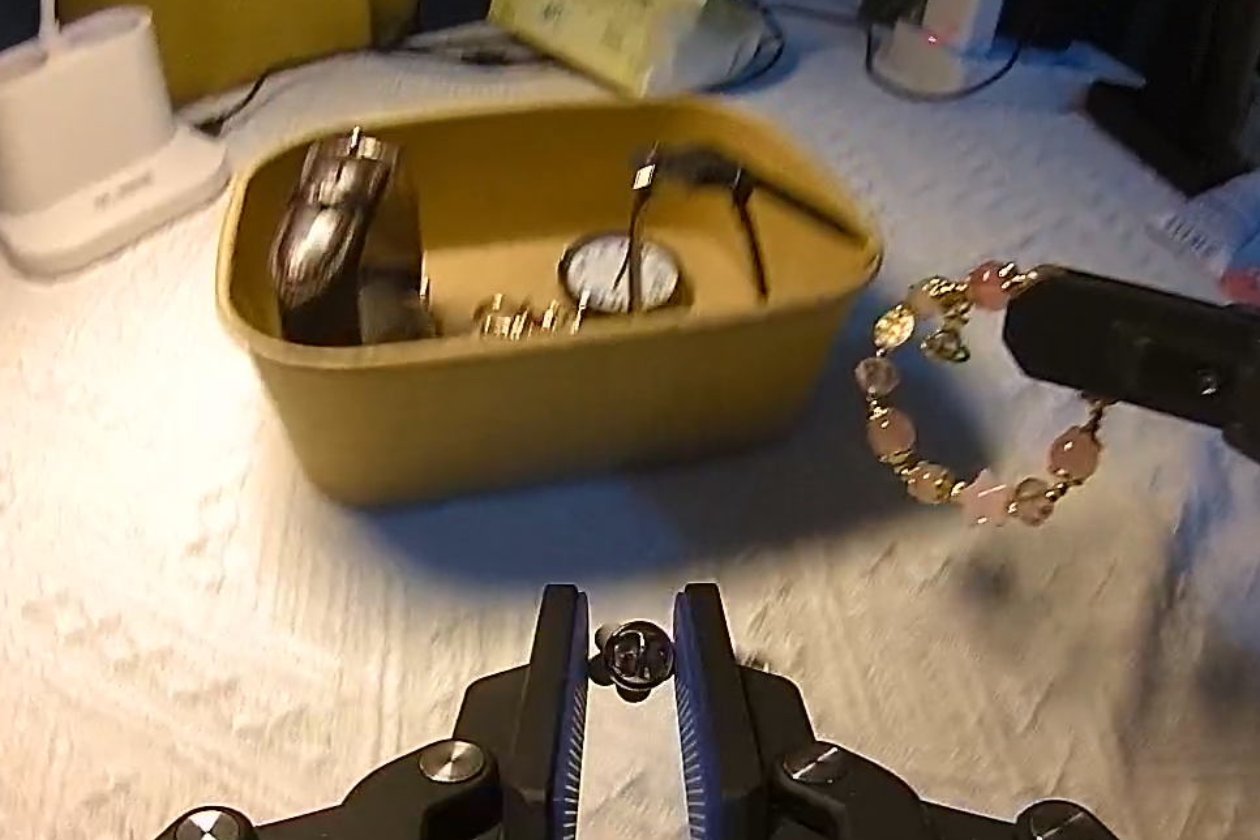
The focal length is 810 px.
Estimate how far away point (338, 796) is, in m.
0.14
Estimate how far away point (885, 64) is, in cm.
45.8
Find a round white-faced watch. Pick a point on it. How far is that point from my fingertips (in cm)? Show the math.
Where the fingertips would meet: pixel (626, 604), depth: about 13.1 cm
Round white-faced watch: pixel (596, 270), depth: about 25.0 cm
Ahead = object depth - fingertip depth = 25.0 - 13.1 = 11.9 cm
Right of the fingertips: about -1.0 cm
Down from the fingertips: about -7.4 cm
Total distance = sqrt(ahead^2 + right^2 + down^2) = sqrt(11.9^2 + (-1.0)^2 + (-7.4)^2) = 14.0 cm
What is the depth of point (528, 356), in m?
0.16
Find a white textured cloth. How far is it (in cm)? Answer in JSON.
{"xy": [46, 617], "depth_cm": 15.3}
